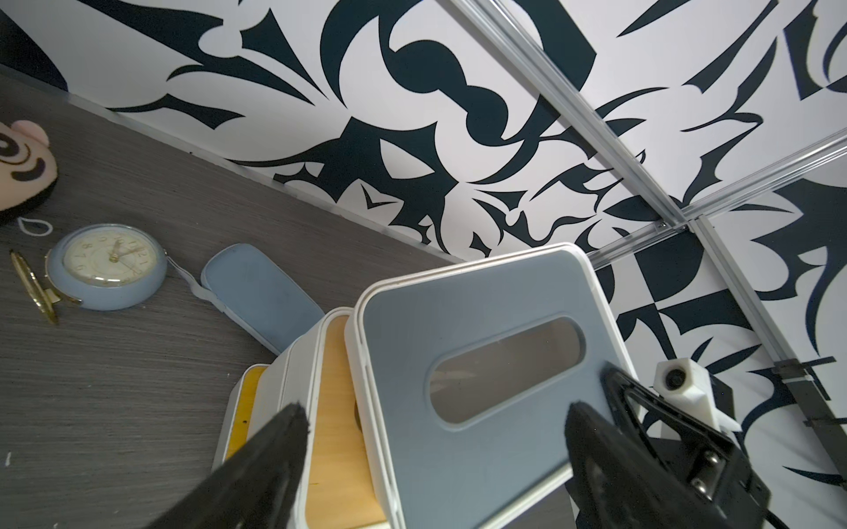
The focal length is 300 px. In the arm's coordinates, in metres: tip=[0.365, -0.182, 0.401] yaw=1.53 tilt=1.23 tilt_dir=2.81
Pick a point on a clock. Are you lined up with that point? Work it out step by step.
Clock: at (107, 263)
Going straight down, the gripper lands at: (307, 453)
Offset right in the image ≈ -0.174 m
Offset up in the image ≈ 0.163 m
Image right, in the arm's axes = (cos(yaw), sin(yaw)) = (cos(1.53), sin(1.53)) = (0.041, 0.999)
Image up, in the arm's axes = (-sin(yaw), cos(yaw)) = (-0.999, 0.041)
Move = offset right × image right + offset up × image up = -0.174 × (0.041, 0.999) + 0.163 × (-0.999, 0.041) = (-0.170, -0.167) m
Goal = tip + move = (0.365, -0.182) + (-0.170, -0.167) = (0.195, -0.349) m
Distance to move = √((-0.170)² + (-0.167)²) = 0.238 m
Lined up (within 0.02 m)? 0.238 ≥ 0.02, so no
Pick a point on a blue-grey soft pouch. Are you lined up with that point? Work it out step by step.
Blue-grey soft pouch: at (251, 291)
Going straight down, the gripper lands at: (307, 453)
Offset right in the image ≈ -0.041 m
Offset up in the image ≈ 0.187 m
Image right, in the arm's axes = (cos(yaw), sin(yaw)) = (cos(1.53), sin(1.53)) = (0.041, 0.999)
Image up, in the arm's axes = (-sin(yaw), cos(yaw)) = (-0.999, 0.041)
Move = offset right × image right + offset up × image up = -0.041 × (0.041, 0.999) + 0.187 × (-0.999, 0.041) = (-0.188, -0.033) m
Goal = tip + move = (0.365, -0.182) + (-0.188, -0.033) = (0.177, -0.215) m
Distance to move = √((-0.188)² + (-0.033)²) = 0.191 m
Lined up (within 0.02 m)? 0.191 ≥ 0.02, so no
